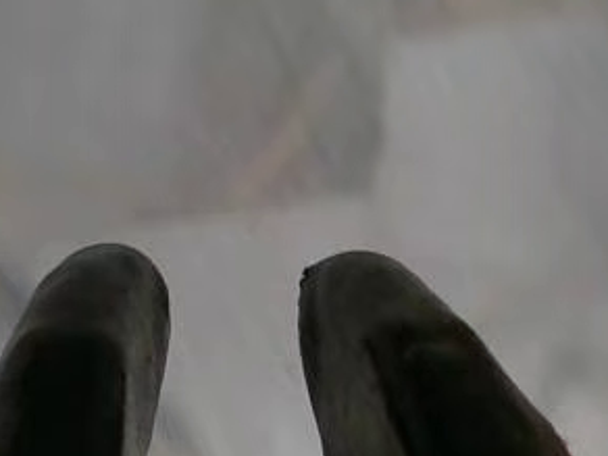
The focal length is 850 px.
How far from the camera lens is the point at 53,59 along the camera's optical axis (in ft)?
2.088

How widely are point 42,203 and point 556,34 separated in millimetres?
503

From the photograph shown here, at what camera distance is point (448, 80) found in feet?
2.418

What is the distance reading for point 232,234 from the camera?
2.164 ft

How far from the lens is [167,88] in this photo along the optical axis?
0.656 m

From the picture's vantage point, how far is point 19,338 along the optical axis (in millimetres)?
78

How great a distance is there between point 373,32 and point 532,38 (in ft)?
0.572

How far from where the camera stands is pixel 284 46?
68.4 cm

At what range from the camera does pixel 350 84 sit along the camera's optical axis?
698mm

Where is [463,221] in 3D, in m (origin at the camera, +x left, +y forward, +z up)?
(-0.132, 0.727, 0.006)

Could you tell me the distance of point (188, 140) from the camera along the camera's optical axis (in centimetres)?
65.7

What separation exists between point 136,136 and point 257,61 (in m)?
0.116

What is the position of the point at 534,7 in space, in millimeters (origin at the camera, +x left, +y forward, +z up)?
(-211, 804, 206)

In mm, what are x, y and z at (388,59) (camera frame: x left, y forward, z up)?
(-69, 713, 142)

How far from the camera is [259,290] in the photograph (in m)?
0.662

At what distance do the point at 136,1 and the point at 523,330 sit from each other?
428 mm
